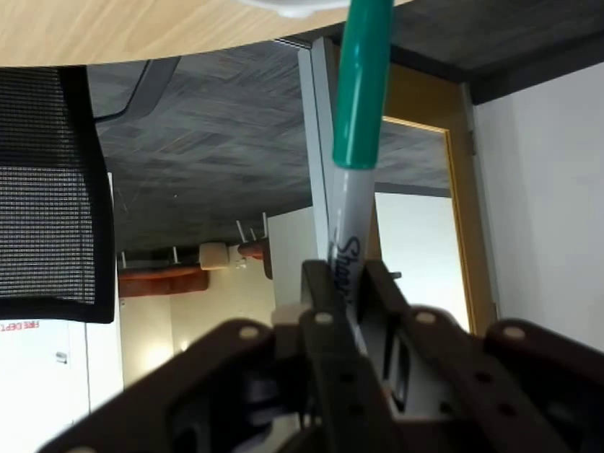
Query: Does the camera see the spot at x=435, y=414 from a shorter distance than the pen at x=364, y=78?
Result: Yes.
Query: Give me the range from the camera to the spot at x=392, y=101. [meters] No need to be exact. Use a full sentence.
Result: In this image, the depth of the spot at x=392, y=101 is roughly 2.36 meters.
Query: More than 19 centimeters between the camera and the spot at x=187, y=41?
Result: Yes.
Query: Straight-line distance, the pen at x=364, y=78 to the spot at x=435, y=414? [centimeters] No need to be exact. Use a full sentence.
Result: A string stretched from the pen at x=364, y=78 to the spot at x=435, y=414 would measure 8 centimeters.
